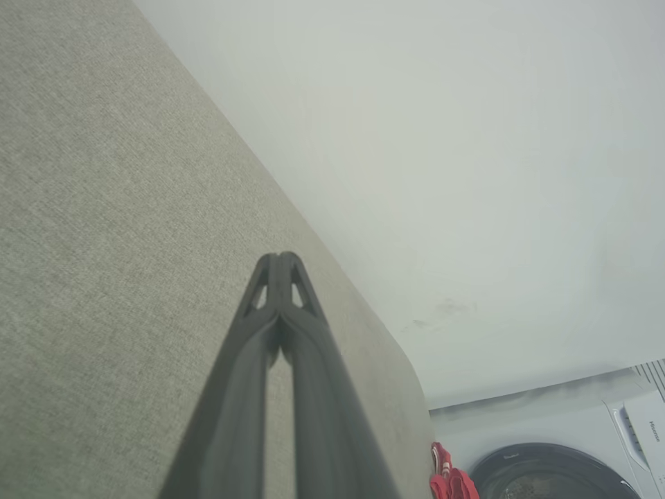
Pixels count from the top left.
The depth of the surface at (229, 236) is 29 centimeters.
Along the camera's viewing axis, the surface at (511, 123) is 62 centimeters out.
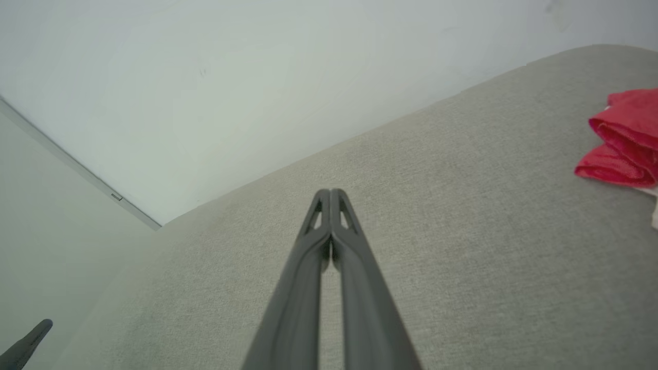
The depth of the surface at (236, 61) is 61 centimeters.
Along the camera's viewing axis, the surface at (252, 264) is 34 centimeters out.
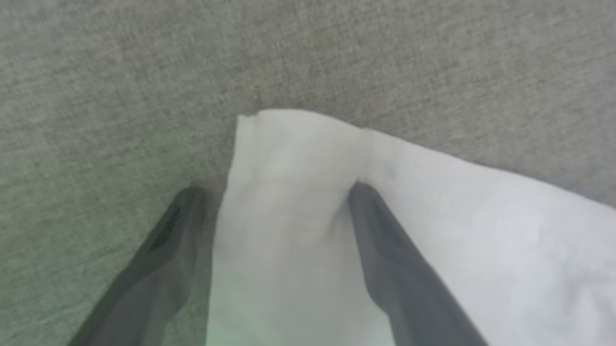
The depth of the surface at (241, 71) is 10 centimeters.
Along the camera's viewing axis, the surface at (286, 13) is 10 centimeters out.
